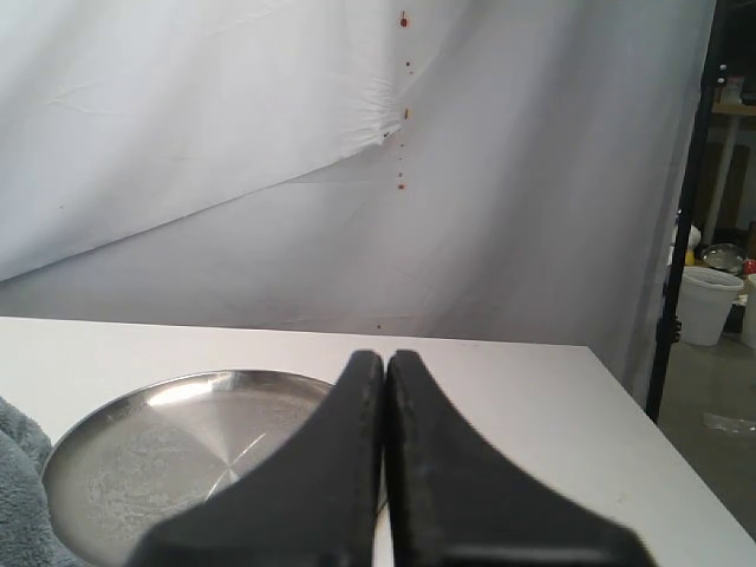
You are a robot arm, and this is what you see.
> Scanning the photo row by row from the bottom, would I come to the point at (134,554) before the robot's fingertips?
yes
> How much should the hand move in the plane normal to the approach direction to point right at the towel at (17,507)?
left: 7.6 inches; down: 6.3 inches
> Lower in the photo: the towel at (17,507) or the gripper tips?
the towel at (17,507)
